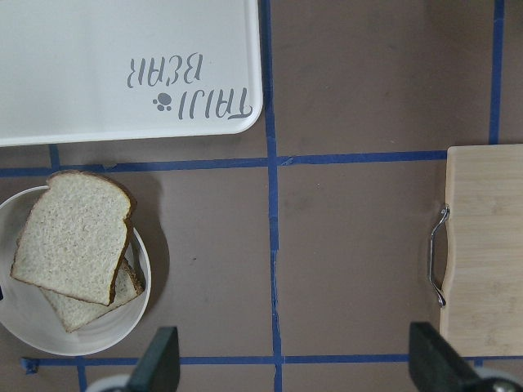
need to line the fingers up with the plate seen at (32, 326), which way, left or right?
Answer: Left.
Along the approach vector, what's the offset from the TCP to the plate seen at (32, 326)? (in cm)
Answer: Approximately 28.3 centimeters.
